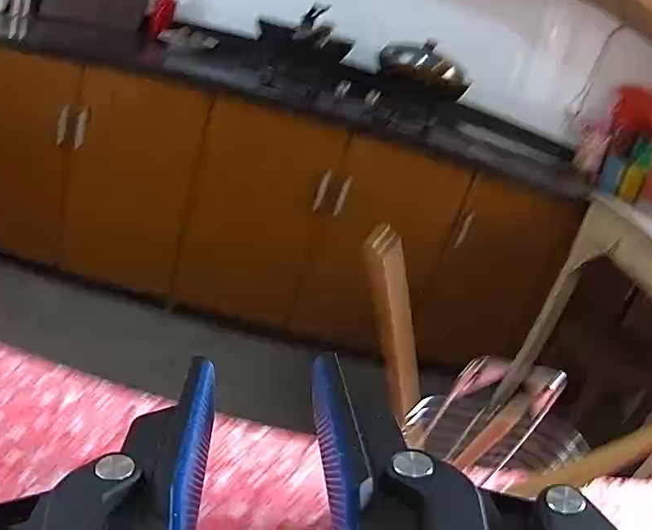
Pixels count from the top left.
Quick sanity check: the point at (x=62, y=123) more than 0.58 m out from the camera? True or false?
True.

Please tell me the depth of the point at (x=308, y=391) as seen from the camera.
1.45 m.

I want to know how far the point at (x=265, y=299) is from the camera.
1.54 m.

Range to the point at (x=260, y=310)?
1.56 m.

What distance is the point at (x=73, y=379) from the camera at?
0.39 m.

distance camera the point at (x=440, y=76)
1.44 m.

